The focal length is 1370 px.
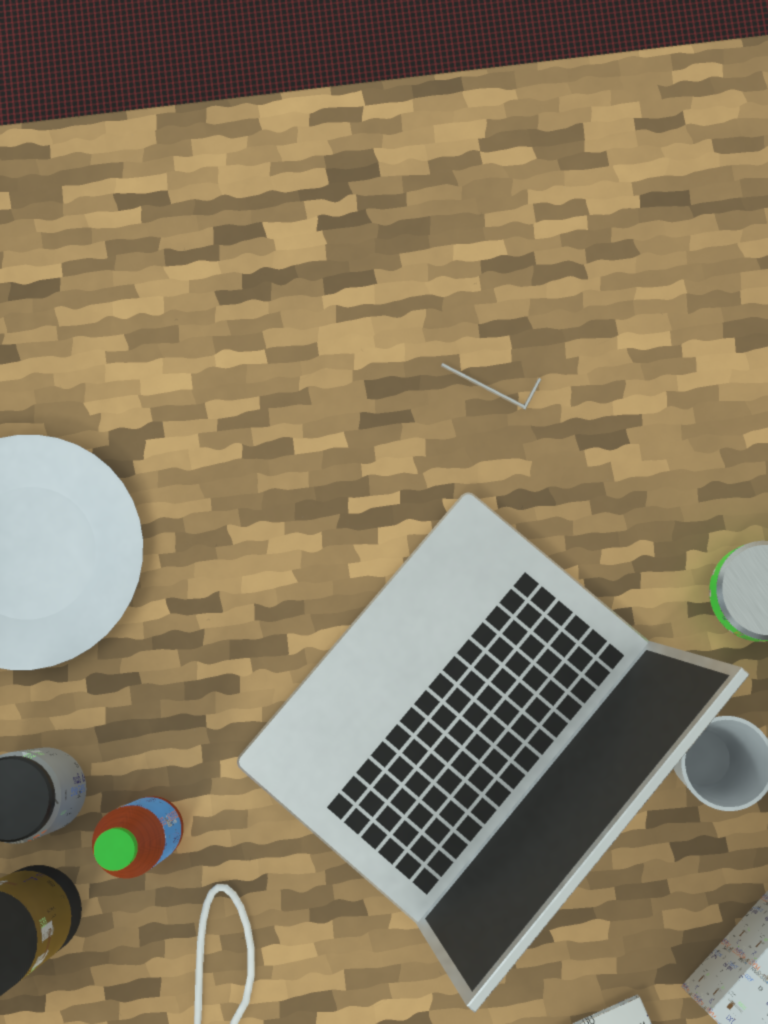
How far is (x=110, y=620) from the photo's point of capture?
1.18 metres

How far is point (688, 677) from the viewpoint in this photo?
1.06m

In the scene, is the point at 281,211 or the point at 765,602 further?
the point at 281,211

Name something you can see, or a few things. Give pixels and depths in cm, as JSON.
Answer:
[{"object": "cup", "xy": [727, 764], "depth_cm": 117.4}, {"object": "laptop", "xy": [483, 739], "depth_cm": 116.8}]

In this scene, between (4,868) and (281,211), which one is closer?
(4,868)

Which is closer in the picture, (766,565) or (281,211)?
(766,565)

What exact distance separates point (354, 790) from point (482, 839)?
0.12m

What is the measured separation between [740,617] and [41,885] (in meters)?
0.61

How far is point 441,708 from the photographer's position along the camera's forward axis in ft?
3.84

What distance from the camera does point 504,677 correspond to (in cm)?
117.5

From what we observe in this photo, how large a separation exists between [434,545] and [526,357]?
0.19 metres

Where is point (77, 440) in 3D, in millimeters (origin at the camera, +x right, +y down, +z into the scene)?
(-272, -63, 1216)

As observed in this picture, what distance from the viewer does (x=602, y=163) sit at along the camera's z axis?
125.0 cm

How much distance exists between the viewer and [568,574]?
3.901 ft

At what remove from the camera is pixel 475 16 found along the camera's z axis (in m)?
2.08

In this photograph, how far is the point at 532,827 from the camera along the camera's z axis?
109.4 centimetres

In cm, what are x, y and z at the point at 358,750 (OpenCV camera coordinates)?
(-2.2, 20.3, 116.8)

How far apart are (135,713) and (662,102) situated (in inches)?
28.63
